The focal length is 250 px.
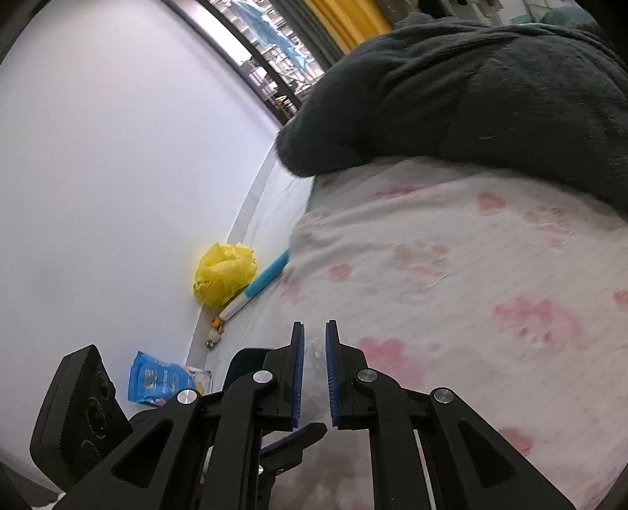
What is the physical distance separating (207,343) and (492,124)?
1.221 m

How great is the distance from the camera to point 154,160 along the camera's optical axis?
3.363 ft

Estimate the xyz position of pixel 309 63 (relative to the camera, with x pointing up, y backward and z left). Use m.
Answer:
(2.391, -2.432, 0.063)

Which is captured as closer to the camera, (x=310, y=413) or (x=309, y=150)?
(x=310, y=413)

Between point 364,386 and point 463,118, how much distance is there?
27.0 cm

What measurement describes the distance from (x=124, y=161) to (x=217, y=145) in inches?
26.82

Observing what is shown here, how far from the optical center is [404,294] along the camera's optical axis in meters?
0.193

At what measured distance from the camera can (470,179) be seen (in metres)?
0.218

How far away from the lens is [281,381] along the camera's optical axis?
0.080 m

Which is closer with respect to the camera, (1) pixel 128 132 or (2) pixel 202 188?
(1) pixel 128 132

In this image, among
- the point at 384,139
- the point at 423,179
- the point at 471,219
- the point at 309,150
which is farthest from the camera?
the point at 309,150

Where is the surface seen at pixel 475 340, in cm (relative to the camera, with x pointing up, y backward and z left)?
(-5.8, -13.9, -11.2)

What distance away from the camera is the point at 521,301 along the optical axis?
0.434ft

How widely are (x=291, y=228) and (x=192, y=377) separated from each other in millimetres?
823

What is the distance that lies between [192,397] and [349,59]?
37.2 centimetres

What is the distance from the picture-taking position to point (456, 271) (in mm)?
179

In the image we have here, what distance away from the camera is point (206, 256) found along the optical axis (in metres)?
1.104

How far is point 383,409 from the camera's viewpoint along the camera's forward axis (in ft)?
0.199

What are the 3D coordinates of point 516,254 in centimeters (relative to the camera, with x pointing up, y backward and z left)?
(0.2, -15.5, -16.6)

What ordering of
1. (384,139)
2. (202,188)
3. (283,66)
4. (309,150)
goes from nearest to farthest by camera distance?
(384,139) → (309,150) → (202,188) → (283,66)

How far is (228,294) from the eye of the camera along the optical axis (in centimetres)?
105.7

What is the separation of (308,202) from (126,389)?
100.2 cm

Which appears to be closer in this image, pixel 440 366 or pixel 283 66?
pixel 440 366
